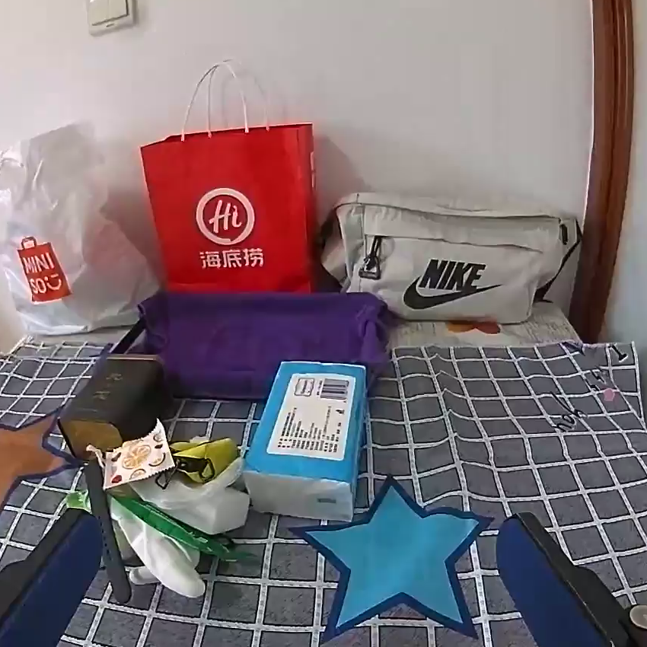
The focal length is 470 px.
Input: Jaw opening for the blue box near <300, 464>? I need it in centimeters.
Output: Maybe 9.4 cm.
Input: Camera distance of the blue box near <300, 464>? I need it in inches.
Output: It's roughly 14.9 in from the lens.
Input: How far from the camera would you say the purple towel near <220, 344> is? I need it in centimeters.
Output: Looks like 64.0 cm.
